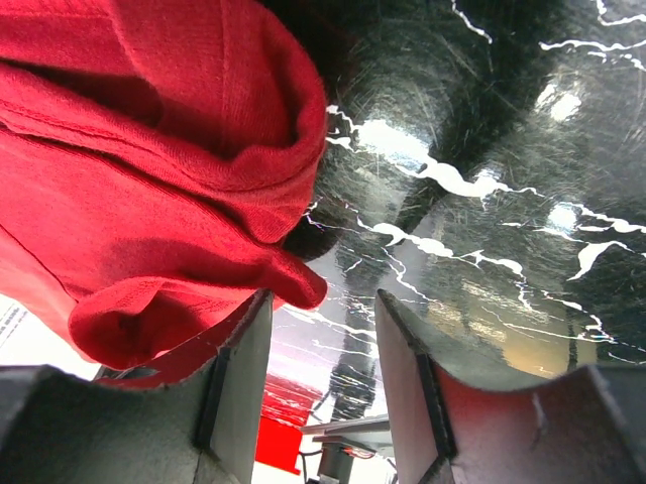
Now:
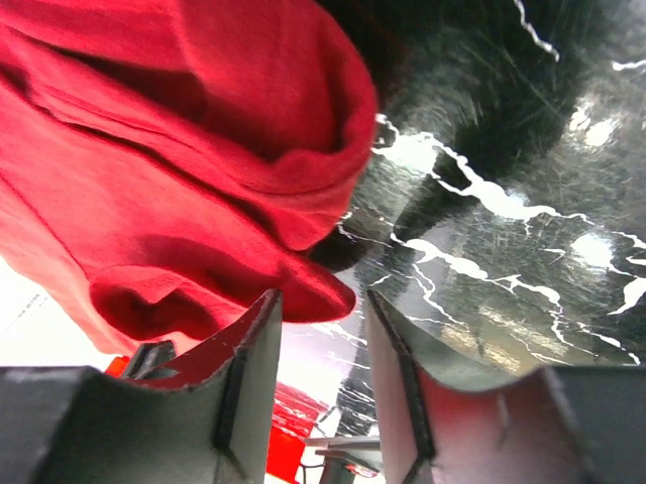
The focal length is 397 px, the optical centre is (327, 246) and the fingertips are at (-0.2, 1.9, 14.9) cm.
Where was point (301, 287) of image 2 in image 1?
[277, 278]
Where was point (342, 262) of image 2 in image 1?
[314, 251]
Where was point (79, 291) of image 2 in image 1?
[57, 303]
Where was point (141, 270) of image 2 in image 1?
[124, 283]
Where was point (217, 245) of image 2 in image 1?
[190, 243]
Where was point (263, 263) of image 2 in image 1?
[238, 258]
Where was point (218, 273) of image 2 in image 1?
[195, 271]
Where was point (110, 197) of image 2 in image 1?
[76, 205]
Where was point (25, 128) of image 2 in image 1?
out of view
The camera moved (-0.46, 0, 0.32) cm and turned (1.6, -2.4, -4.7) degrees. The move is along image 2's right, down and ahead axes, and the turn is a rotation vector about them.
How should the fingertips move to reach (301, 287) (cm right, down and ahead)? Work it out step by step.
Match in image 1: (277, 278)
Lens distortion: small, but there's too little parallax to triangulate reliably
Estimated depth ≈ 15.5 cm
Right of the camera = (x − centre x) × depth ÷ focal length = (301 − 327) × 15.5 ÷ 397 = -1.0 cm
Down from the camera = (y − centre y) × depth ÷ focal length = (287 − 246) × 15.5 ÷ 397 = 1.6 cm
From the fingertips = (right, down, depth) − fingertips = (-1.0, 1.6, 15.5) − (-0.2, 1.9, 14.9) = (-0.8, -0.3, 0.6) cm
Between the fingers? maybe
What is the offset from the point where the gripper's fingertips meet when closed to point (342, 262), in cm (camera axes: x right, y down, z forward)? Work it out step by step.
Match in image 1: (314, 251)
Lens distortion: small
Without the rotation = (314, 251) rotated by (-1.6, 2.4, 4.7) degrees = (330, 262)
Parallax in x = 330 − 342 = -12 px
Pixels from centre = 330 − 327 = 3 px
Depth = (focal length × move right − pixels from centre × move ahead) ÷ parallax = (397 × (-0.46) − 3 × 0.32) ÷ (-12) = (-182.62 − 0.96) ÷ (-12) = -183.58 ÷ (-12) = 15.3 cm
Right of the camera = (x − centre x) × depth ÷ focal length = (342 − 327) × 15.3 ÷ 397 = 0.6 cm
Down from the camera = (y − centre y) × depth ÷ focal length = (262 − 246) × 15.3 ÷ 397 = 0.6 cm
From the fingertips = (right, down, depth) − fingertips = (0.6, 0.6, 15.3) − (-0.2, 1.9, 14.9) = (0.8, -1.3, 0.4) cm
Between the fingers? maybe
